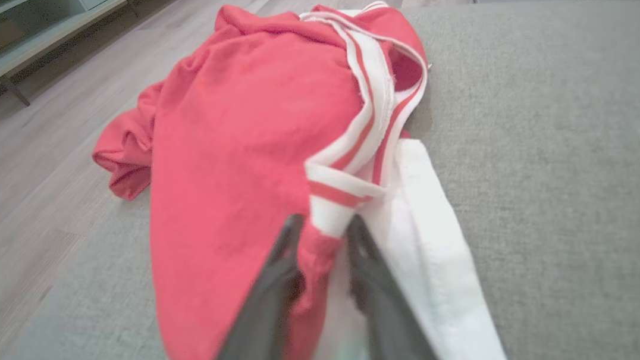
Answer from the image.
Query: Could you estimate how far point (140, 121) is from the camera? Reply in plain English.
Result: 0.165 meters.
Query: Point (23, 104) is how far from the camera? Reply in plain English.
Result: About 1.324 meters.
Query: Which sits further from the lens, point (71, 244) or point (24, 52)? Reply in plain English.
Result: Farther: point (24, 52)
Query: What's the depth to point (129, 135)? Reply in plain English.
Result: Close to 0.166 meters.
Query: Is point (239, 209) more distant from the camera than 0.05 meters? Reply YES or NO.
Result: YES
